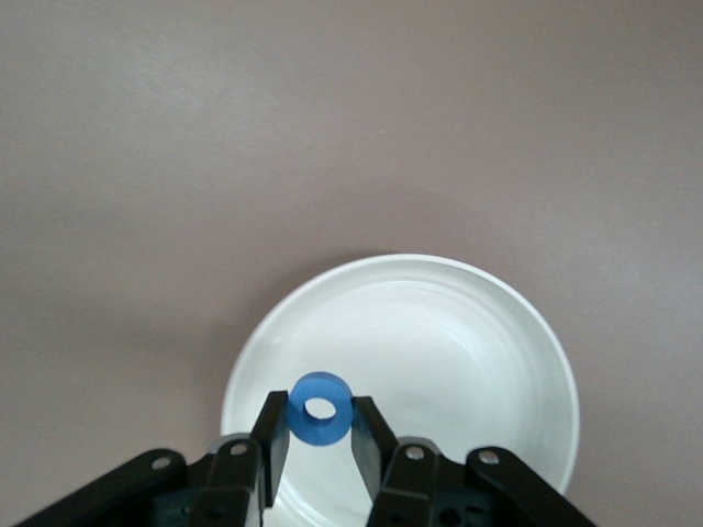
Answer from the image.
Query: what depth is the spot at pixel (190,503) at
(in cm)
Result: Maybe 10.4 cm.
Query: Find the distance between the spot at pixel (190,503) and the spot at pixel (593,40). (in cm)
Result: Around 30.5 cm.
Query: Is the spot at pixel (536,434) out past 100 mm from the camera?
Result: yep
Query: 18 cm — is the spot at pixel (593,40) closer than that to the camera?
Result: nope
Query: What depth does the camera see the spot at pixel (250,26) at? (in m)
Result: 0.242 m.
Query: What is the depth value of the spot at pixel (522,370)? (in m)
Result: I'd say 0.249 m.
